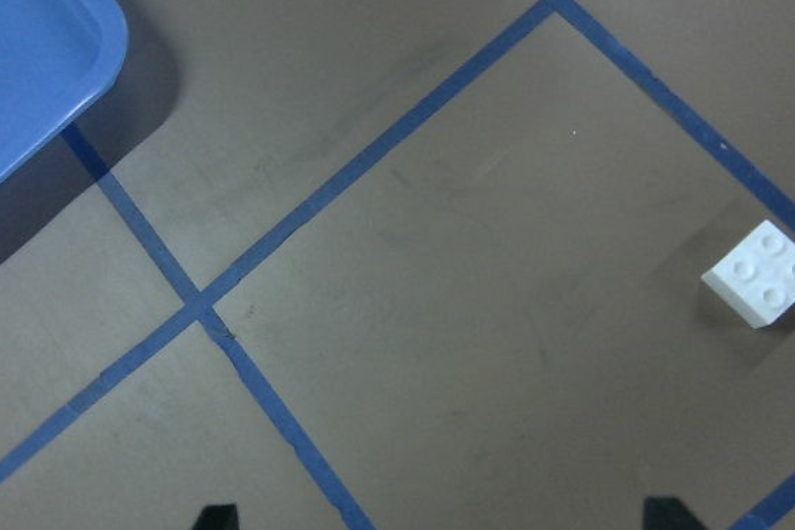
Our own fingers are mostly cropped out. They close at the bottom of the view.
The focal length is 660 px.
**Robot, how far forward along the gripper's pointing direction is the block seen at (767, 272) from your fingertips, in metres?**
0.121 metres or so.

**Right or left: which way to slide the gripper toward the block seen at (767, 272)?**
Right, I think.

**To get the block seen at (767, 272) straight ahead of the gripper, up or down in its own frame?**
It's up.

